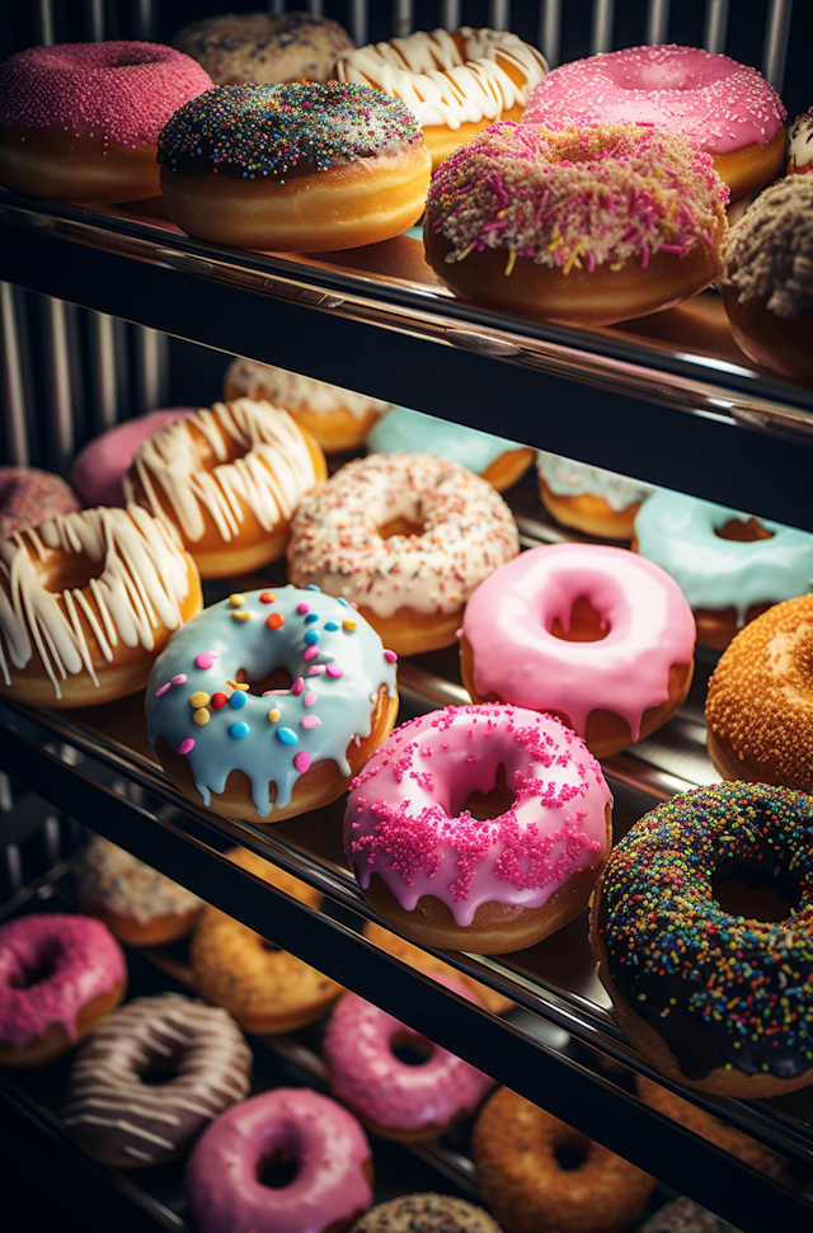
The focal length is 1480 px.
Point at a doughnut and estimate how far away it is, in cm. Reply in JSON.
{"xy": [576, 222], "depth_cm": 43.5}
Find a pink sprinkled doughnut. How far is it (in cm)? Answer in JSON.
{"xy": [479, 828], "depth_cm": 49.9}
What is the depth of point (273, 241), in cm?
49.3
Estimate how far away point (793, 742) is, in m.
0.514
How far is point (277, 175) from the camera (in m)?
0.480
